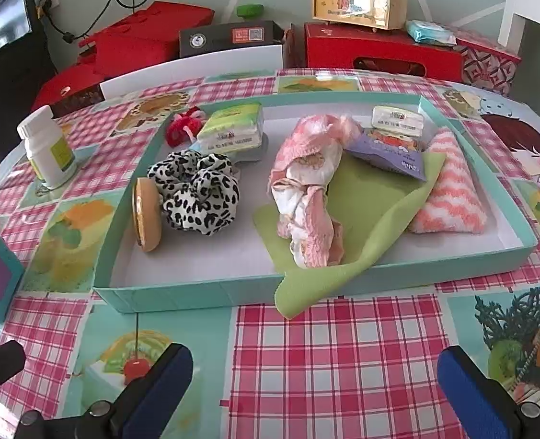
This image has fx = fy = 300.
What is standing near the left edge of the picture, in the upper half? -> It is a small white bottle with a white cap and a green and white label.
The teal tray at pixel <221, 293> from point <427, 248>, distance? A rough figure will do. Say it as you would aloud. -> one hundred thirty-five millimetres
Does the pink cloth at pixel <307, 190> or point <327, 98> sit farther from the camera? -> point <327, 98>
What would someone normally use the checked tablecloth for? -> It is normally used to cover and protect a table.
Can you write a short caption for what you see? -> A teal-rimmed tray of crumpled cloths and small packages sits on a red and white checked tablecloth.
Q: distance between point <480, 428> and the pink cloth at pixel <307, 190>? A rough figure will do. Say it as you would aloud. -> one hundred forty-four millimetres
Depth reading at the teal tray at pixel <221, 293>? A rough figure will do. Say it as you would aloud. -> one hundred fifty-six millimetres
